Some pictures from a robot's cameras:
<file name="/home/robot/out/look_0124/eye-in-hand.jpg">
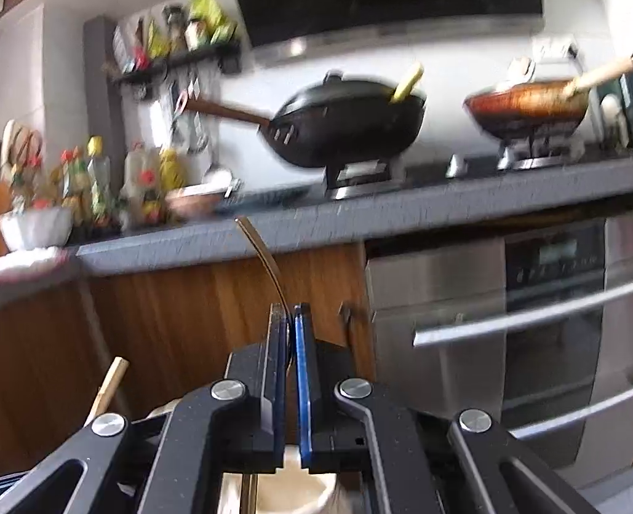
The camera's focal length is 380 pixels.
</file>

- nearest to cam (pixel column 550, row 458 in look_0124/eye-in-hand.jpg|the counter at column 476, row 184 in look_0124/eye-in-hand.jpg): the counter at column 476, row 184 in look_0124/eye-in-hand.jpg
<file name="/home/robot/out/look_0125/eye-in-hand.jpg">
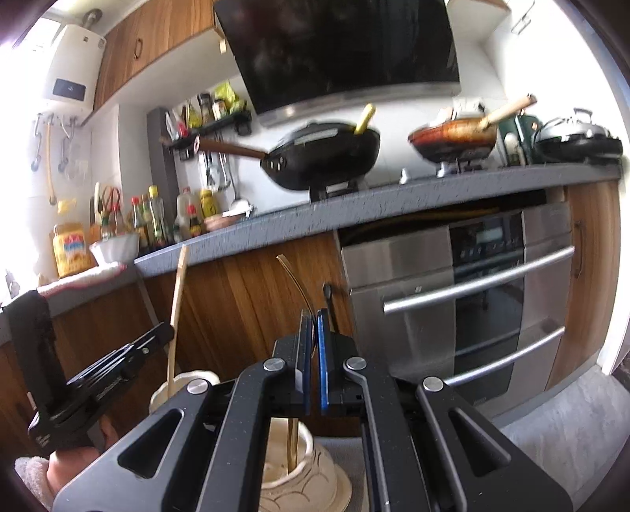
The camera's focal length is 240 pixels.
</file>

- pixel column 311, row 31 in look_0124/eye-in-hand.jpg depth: 35.4 in
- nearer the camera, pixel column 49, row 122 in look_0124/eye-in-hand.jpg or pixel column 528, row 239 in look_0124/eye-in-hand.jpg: pixel column 528, row 239 in look_0124/eye-in-hand.jpg
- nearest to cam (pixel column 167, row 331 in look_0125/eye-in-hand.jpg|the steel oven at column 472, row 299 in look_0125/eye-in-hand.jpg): pixel column 167, row 331 in look_0125/eye-in-hand.jpg
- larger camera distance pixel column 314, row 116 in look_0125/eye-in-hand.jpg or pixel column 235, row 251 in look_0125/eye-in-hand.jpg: pixel column 314, row 116 in look_0125/eye-in-hand.jpg
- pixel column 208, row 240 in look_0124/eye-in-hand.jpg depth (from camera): 19.8 in
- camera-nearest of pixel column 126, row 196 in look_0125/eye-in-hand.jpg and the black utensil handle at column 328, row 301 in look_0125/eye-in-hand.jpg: the black utensil handle at column 328, row 301 in look_0125/eye-in-hand.jpg
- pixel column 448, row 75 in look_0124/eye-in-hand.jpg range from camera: 37.7 in
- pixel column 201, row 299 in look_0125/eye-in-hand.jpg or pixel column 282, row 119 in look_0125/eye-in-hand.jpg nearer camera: pixel column 201, row 299 in look_0125/eye-in-hand.jpg
